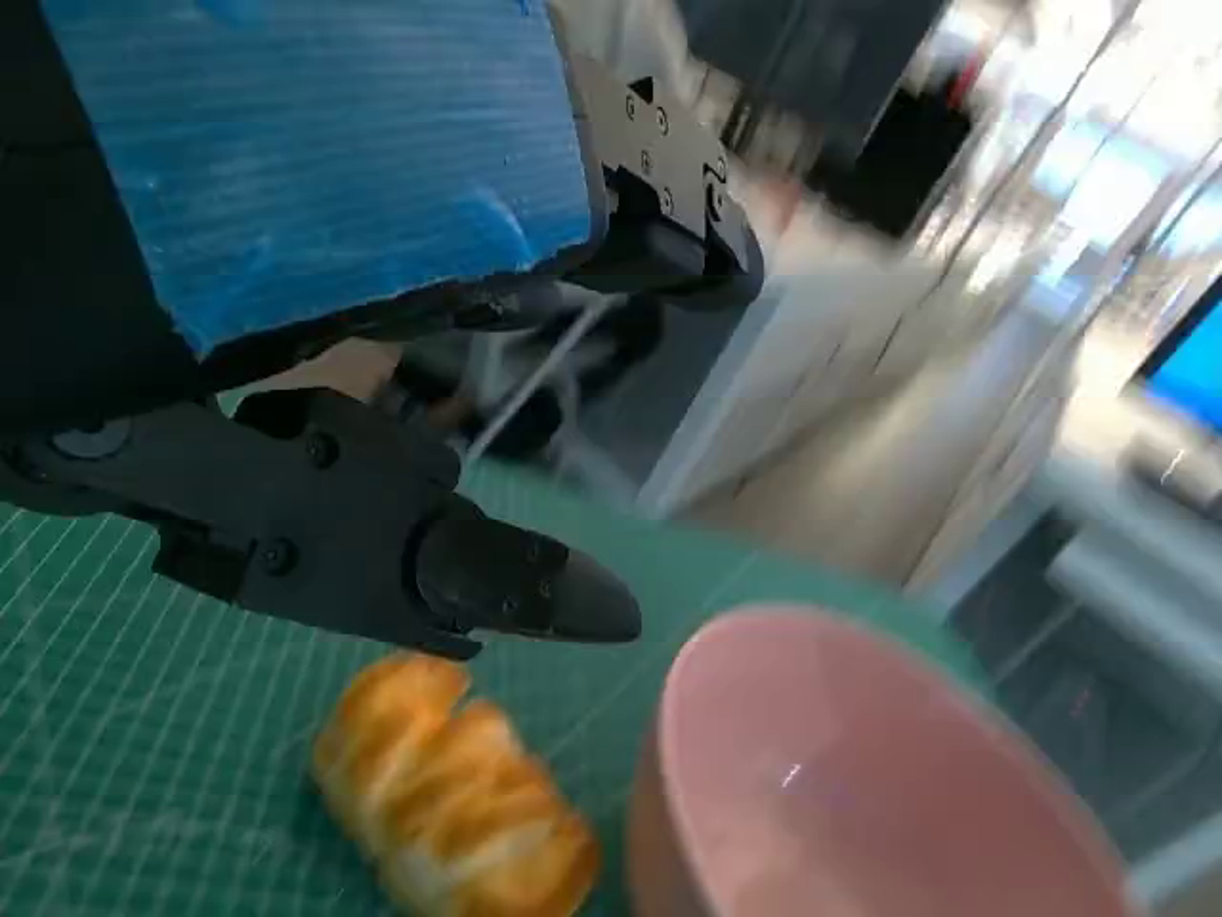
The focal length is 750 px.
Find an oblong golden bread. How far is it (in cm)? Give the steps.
Location: (455, 803)
Edge pixels: (375, 864), (526, 748)
Apparent span = sqrt((526 - 375)^2 + (864 - 748)^2) = 190 px
Actual span: about 6.2 cm
Distance from the camera = focal length * actual span / apparent span = 750 * 6.2 / 190 = 24.5 cm
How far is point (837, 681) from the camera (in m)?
0.33
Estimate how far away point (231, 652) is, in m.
0.30
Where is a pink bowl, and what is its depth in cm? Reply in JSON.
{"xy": [860, 774], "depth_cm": 33.1}
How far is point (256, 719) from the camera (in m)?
0.28
